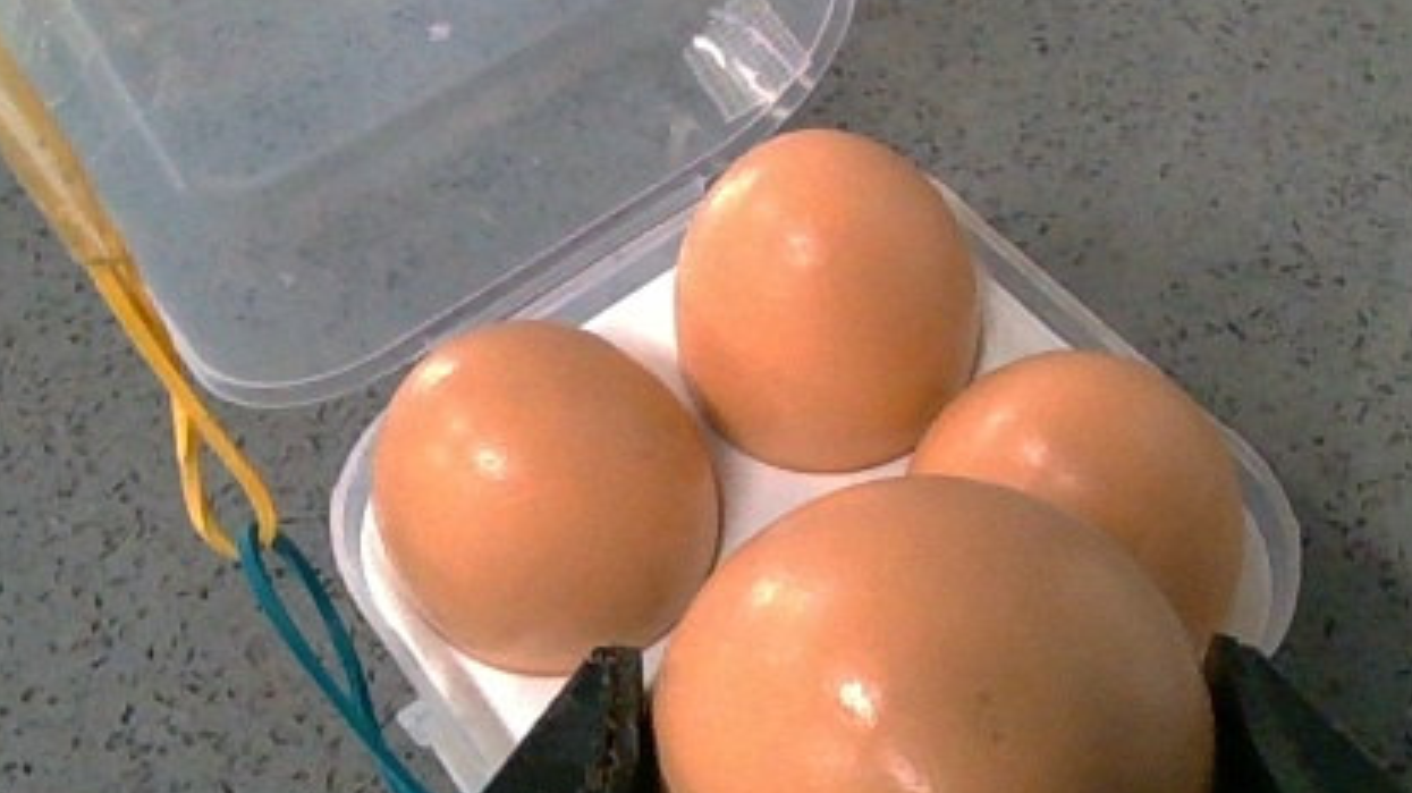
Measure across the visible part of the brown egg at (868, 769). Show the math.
Actual span ≈ 3.6 cm
Endpoints: (661, 769), (1209, 769)
Apparent span = 1209 − 661 = 548 px
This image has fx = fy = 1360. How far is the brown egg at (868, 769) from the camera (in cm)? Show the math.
Depth = focal length × actual span / apparent span = 1360 × 3.6 / 548 = 8.9 cm
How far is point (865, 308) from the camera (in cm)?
17.0
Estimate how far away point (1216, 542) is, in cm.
15.3
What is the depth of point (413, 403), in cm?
16.0
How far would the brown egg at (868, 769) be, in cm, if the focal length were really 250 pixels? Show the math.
Depth = focal length × actual span / apparent span = 250 × 3.6 / 548 = 1.6 cm
